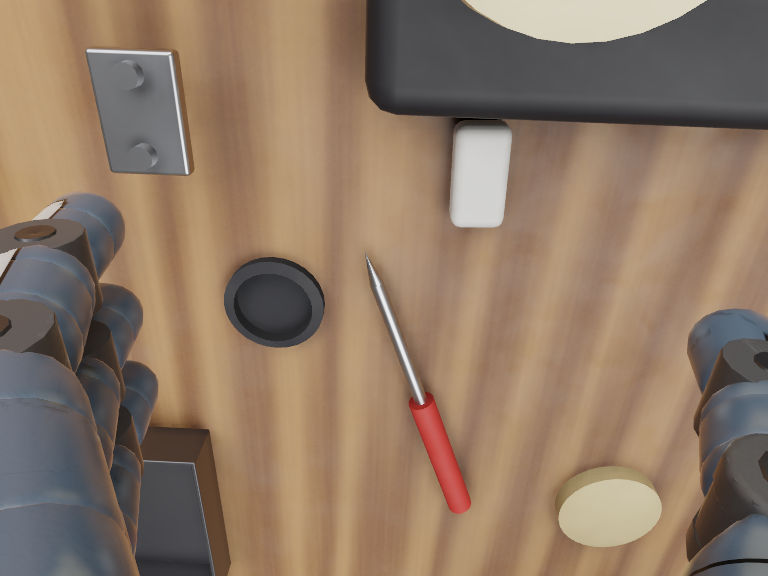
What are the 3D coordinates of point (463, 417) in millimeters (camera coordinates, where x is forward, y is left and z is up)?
(350, -51, -82)

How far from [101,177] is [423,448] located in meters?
0.250

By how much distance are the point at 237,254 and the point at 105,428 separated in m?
0.209

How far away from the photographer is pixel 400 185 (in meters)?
0.278

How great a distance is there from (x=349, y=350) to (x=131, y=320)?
0.206 meters

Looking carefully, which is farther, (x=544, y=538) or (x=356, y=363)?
(x=544, y=538)

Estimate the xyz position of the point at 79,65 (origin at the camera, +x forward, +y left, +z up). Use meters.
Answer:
(0.255, 0.141, 0.103)

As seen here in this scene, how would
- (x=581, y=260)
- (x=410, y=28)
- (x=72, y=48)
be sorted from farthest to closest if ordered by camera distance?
(x=581, y=260) > (x=72, y=48) > (x=410, y=28)

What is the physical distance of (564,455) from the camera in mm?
363

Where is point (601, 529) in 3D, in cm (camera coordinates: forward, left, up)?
(37.3, -14.8, -16.4)

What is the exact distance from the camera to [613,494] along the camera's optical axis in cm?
35.9

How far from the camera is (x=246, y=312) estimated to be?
12.50 inches

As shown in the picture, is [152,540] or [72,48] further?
[152,540]

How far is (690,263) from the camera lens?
0.293 metres

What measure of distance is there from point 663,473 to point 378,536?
0.205m

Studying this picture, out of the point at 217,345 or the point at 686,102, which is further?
the point at 217,345

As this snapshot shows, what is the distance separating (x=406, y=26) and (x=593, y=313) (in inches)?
7.36

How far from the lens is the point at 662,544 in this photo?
0.403 metres

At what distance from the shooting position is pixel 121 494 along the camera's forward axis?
0.109 metres

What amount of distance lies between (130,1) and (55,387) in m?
0.235

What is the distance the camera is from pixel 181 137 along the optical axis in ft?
0.744

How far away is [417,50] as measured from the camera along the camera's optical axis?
215 millimetres

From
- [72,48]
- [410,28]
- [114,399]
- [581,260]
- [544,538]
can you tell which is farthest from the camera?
[544,538]
